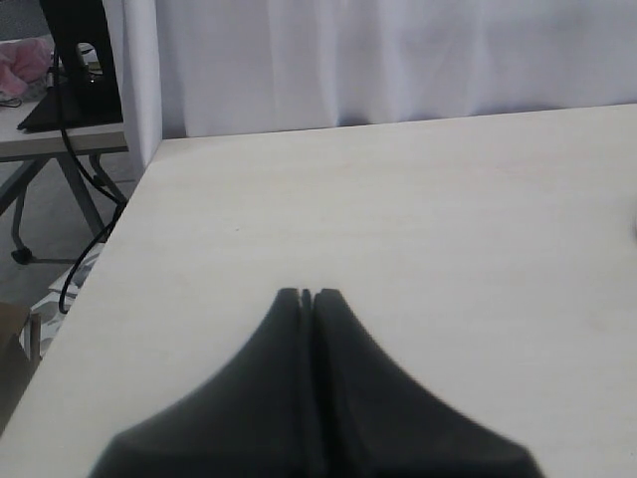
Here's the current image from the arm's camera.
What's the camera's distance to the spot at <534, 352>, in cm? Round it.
35 cm
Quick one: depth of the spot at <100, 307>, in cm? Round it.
42 cm
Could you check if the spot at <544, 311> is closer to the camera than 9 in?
no
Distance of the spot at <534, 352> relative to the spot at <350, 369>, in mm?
311 mm
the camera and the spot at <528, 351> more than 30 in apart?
no
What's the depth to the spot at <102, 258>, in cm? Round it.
47 cm
